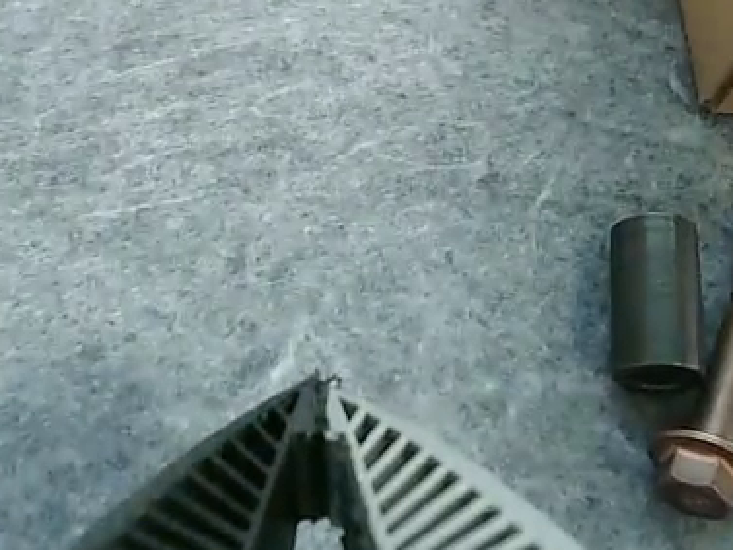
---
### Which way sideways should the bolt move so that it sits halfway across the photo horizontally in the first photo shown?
left

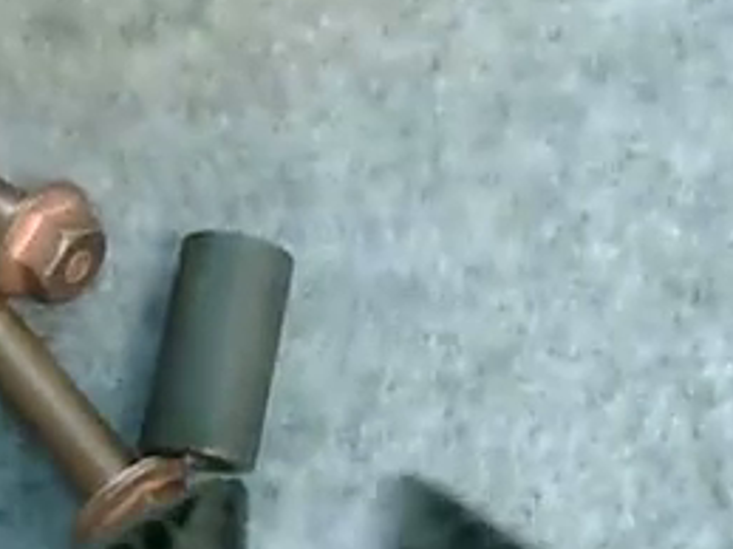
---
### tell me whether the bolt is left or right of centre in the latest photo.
left

